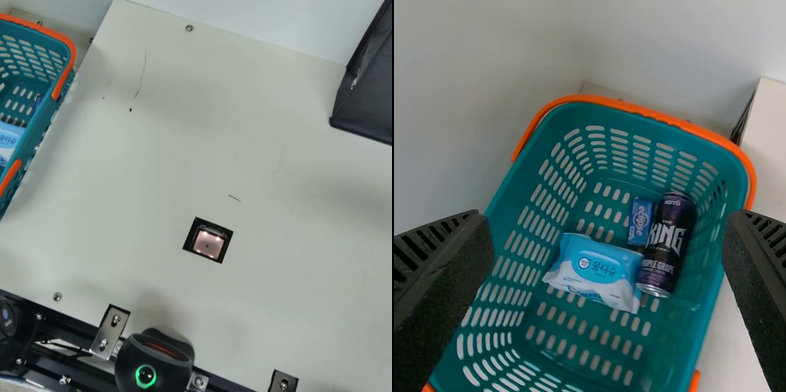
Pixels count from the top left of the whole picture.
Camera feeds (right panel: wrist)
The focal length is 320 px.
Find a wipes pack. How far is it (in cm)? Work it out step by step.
Location: (596, 272)
Opposite edges: (589, 298), (607, 244)
Size in the image = sqrt((607 - 589)^2 + (298 - 244)^2) = 57 px
Real size ≈ 8.3 cm
Distance from the camera = focal length * real size / size in the image = 320 * 8.3 / 57 = 46.6 cm
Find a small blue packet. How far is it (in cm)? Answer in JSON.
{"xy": [640, 221], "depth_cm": 51.6}
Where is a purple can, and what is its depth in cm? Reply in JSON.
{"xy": [668, 243], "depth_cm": 46.6}
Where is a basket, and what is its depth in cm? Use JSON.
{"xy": [695, 327], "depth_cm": 30.6}
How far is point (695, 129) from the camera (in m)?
0.39
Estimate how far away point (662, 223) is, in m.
0.48
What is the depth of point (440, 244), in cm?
9.2
